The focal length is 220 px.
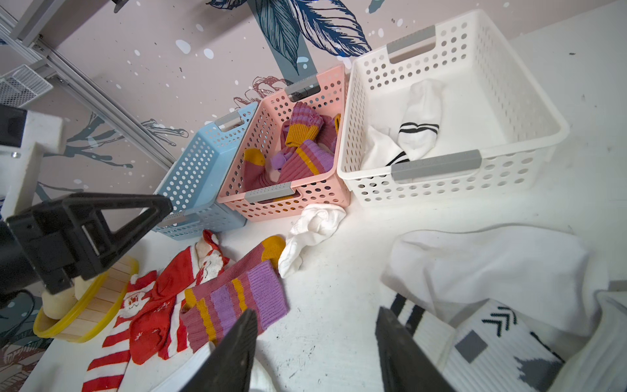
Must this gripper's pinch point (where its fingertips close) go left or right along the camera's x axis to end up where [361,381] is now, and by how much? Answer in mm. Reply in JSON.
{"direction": "right", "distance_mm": 45}

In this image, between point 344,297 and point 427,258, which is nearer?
point 427,258

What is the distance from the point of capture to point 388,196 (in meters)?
0.287

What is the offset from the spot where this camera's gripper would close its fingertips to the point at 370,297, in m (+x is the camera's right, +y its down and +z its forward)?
(0.063, 0.060, 0.158)

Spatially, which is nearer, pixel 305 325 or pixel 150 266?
pixel 305 325

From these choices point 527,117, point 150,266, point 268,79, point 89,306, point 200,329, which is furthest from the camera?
point 268,79

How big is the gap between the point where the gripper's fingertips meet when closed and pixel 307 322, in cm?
19.7

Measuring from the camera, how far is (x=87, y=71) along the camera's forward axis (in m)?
0.616

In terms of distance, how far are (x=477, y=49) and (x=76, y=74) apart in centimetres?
96.6

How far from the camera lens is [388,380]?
0.257ft

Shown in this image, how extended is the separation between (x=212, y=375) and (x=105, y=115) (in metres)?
0.899

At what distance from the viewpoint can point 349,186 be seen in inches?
11.17

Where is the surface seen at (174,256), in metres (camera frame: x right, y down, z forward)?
(-0.293, 0.122, 0.461)

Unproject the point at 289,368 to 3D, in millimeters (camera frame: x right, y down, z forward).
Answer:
(-28, 183, 246)

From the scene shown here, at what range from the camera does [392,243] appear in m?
0.277

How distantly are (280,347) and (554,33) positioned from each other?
23.97 inches

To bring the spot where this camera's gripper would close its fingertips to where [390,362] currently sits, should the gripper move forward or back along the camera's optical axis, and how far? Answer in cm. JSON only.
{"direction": "back", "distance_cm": 2.1}

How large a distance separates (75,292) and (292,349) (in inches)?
18.21

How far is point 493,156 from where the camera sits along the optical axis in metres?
0.198

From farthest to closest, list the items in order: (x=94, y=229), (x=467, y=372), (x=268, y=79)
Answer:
(x=268, y=79) > (x=94, y=229) > (x=467, y=372)

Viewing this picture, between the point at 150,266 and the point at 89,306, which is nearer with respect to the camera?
the point at 89,306

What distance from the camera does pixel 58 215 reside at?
18.1cm

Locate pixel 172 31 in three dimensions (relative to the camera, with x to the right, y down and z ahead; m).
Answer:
(-0.337, -0.358, 0.519)

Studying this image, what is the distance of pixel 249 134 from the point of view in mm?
459

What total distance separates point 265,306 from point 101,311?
0.365 meters

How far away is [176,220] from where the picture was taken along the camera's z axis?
382 millimetres

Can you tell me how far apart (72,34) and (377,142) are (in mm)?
790
